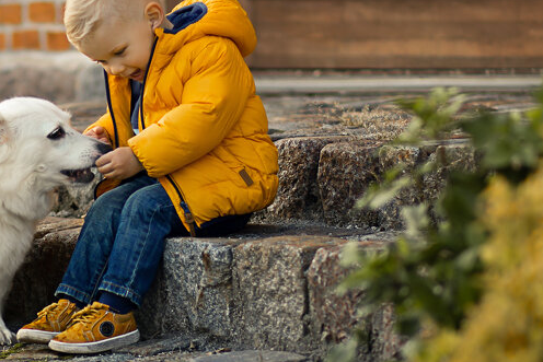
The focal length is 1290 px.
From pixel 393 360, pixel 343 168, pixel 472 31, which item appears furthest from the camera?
pixel 472 31

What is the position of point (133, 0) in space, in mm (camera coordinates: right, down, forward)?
(-410, -533, 3804)

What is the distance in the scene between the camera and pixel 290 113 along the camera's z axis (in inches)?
207

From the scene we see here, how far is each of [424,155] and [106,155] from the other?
0.97 m

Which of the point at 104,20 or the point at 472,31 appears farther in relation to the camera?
the point at 472,31

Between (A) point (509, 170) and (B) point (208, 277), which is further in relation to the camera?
(B) point (208, 277)

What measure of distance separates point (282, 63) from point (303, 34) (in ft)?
0.59

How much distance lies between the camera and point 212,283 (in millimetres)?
3806

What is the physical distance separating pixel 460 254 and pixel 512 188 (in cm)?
16

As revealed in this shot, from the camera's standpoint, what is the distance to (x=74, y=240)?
4.22m

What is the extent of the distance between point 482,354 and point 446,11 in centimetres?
398

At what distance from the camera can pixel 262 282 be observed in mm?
3694

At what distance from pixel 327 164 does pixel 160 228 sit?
2.06 ft

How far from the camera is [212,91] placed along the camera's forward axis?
12.3 feet

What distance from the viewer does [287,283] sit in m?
3.63

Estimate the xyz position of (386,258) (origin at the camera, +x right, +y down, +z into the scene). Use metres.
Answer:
(0.22, 0.15, 2.47)

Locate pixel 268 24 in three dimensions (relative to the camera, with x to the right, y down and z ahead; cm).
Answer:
(-1, -75, 619)

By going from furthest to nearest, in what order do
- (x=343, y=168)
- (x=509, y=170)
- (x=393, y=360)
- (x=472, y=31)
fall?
(x=472, y=31) → (x=343, y=168) → (x=393, y=360) → (x=509, y=170)

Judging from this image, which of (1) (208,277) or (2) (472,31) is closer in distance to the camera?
(1) (208,277)

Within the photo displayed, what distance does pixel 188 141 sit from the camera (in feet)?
12.3

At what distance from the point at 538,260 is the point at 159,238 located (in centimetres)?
204

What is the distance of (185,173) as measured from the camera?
3.87 metres

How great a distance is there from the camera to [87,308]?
12.4 ft
